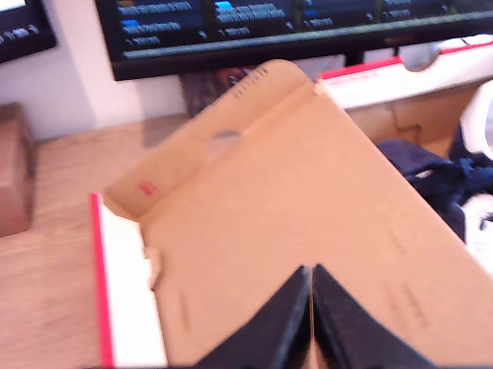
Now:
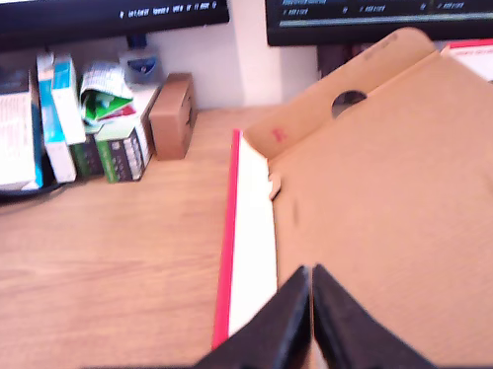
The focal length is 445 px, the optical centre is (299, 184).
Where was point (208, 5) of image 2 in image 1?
[25, 31]
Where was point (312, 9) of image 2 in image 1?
[163, 36]
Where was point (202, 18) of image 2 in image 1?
[19, 48]
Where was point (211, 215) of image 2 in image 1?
[82, 317]
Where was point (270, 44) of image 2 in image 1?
[118, 79]
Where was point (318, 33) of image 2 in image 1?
[176, 61]
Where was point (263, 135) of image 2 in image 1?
[128, 192]
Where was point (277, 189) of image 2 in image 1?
[157, 273]
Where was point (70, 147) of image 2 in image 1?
out of view
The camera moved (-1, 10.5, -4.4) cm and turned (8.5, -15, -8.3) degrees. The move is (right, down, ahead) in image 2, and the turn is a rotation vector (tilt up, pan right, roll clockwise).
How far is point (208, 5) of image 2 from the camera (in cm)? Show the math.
Match in image 1: (25, 31)
Lens distortion: small
With the camera's turn undone = (25, 31) rotated by (-8.5, 15, 8.3) degrees = (189, 89)
Shift in y = 89 − 5 = 84 px
Pixels from centre = 89 − 184 = -95 px
Depth = (focal length × move down − pixels from centre × move ahead) ÷ shift = (445 × 10.5 − (-95) × (-4.4)) ÷ 84 = (4672.5 − 418) ÷ 84 = 4254.5 ÷ 84 = 50.6 cm
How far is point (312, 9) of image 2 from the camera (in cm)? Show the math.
Match in image 1: (163, 36)
Lens distortion: small
With the camera's turn undone = (163, 36) rotated by (-8.5, 15, 8.3) degrees = (302, 102)
Shift in y = 102 − 9 = 93 px
Pixels from centre = 102 − 184 = -82 px
Depth = (focal length × move down − pixels from centre × move ahead) ÷ shift = (445 × 10.5 − (-82) × (-4.4)) ÷ 93 = (4672.5 − 360.8) ÷ 93 = 4311.7 ÷ 93 = 46.4 cm
